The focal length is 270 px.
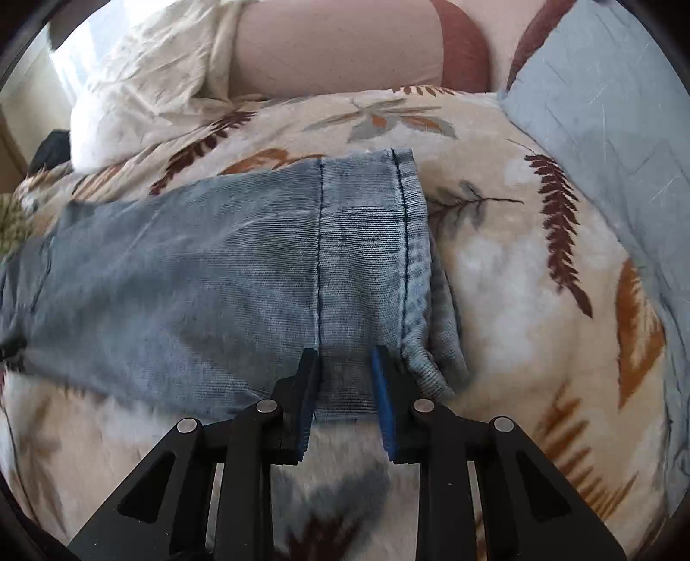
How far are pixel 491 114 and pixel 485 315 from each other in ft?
1.00

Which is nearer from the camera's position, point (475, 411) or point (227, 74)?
point (475, 411)

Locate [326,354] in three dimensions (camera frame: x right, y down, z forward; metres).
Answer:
(-0.007, 0.028, 0.109)

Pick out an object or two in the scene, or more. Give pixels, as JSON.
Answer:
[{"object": "pale blue pillow", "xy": [604, 99]}]

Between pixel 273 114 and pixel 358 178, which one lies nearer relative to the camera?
pixel 358 178

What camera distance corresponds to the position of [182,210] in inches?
6.22

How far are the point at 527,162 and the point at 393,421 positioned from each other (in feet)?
0.87

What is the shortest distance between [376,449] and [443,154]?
22.1 cm

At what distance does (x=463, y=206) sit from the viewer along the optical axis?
0.16 m

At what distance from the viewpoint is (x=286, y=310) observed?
4.59 inches

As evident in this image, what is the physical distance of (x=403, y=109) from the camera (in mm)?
256

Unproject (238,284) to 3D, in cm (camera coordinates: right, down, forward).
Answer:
(-5.2, -0.2, 12.3)

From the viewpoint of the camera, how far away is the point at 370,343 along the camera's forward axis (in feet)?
0.36

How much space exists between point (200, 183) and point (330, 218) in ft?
0.39

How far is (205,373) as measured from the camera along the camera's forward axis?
4.14 inches

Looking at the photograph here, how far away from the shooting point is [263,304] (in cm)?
11.9

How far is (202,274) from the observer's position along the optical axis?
129 mm

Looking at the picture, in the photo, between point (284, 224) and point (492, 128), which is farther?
point (492, 128)
